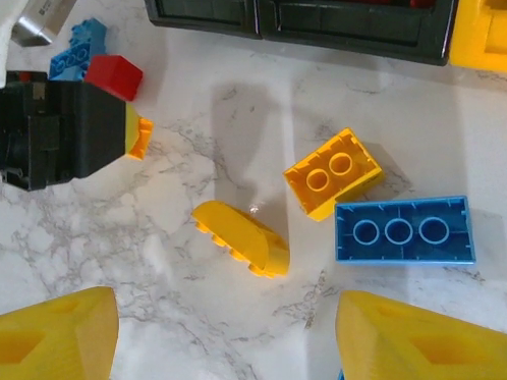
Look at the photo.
After a vertical flip (top swapped with bottom), which half of the image would the square yellow brick @ (x=339, y=172) be in, left or right?
right
If crop_x is updated from the long blue brick @ (x=405, y=230)'s center x to the slanted yellow brick @ (x=240, y=235)'s center x, does the crop move toward the right or left?
left
If I crop a thin strip at a time from the right side, which of the long blue brick @ (x=405, y=230) or the slanted yellow brick @ (x=240, y=235) stays in the picture longer?
the slanted yellow brick
Relative to the square yellow brick @ (x=339, y=172), which way, right or left in the camera view, is the gripper's sideways misalignment?
left
If the photo were read like a map with north at the top, which of the square yellow brick @ (x=339, y=172) or the long blue brick @ (x=405, y=230) would be further south?
the long blue brick
